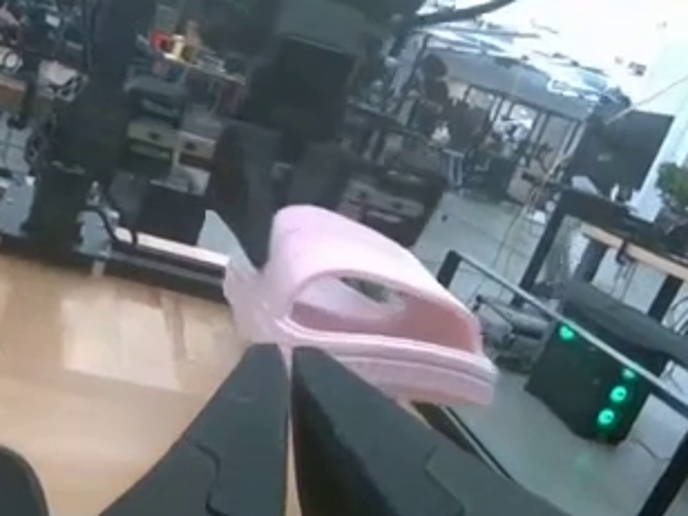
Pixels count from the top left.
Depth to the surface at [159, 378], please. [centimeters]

Looks like 55.3 centimeters.

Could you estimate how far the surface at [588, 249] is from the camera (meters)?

About 4.157 meters from the camera.

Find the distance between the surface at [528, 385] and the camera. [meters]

I'd estimate 3.729 meters.

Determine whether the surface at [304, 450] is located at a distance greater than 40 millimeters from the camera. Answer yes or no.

Yes.

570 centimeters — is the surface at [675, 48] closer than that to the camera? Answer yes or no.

Yes.

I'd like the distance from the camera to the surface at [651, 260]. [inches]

Roughly 143.2 inches from the viewpoint.

